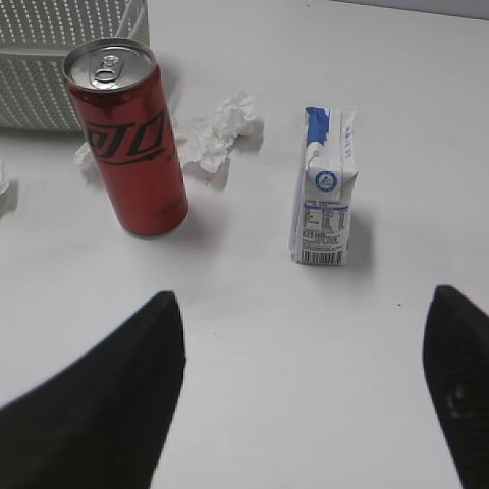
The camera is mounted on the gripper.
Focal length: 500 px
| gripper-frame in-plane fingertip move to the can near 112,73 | 11.1 cm to the left and 3.2 cm up |
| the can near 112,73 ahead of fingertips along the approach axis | 21.1 cm |
